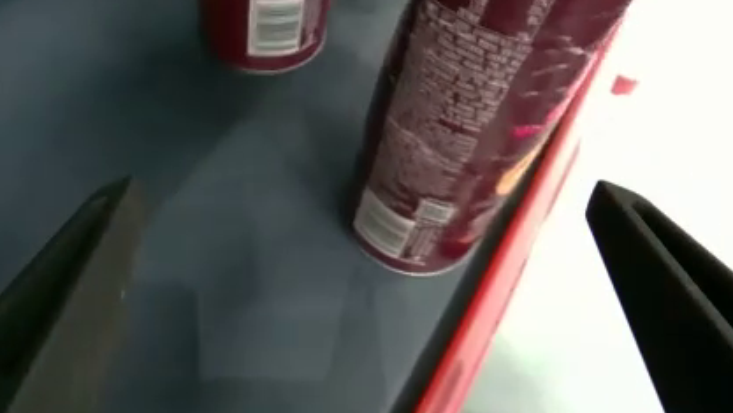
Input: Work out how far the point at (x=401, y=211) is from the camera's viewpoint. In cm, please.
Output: 23.2 cm
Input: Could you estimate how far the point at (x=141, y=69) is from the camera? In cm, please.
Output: 30.2 cm
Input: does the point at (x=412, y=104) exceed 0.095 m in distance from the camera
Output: Yes
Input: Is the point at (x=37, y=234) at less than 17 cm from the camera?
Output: No
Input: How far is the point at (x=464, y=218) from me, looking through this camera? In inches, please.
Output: 9.1 in
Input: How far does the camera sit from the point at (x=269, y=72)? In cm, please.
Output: 30.9 cm
